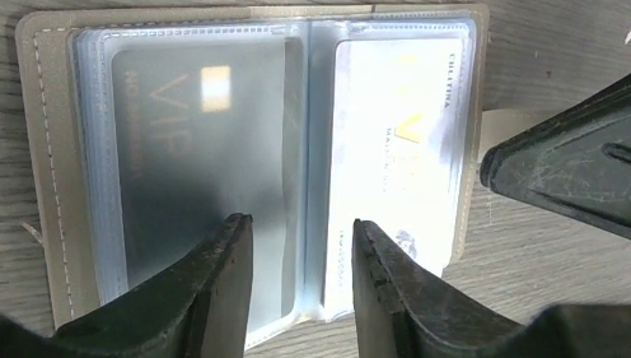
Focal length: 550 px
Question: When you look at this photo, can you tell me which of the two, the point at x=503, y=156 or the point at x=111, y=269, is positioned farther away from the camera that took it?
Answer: point at x=503, y=156

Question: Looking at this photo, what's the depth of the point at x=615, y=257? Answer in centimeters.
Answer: 33.9

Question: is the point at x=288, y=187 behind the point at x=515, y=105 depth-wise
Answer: no

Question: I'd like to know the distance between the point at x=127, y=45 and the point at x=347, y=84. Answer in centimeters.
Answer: 6.3

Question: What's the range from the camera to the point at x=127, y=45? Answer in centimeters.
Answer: 12.2

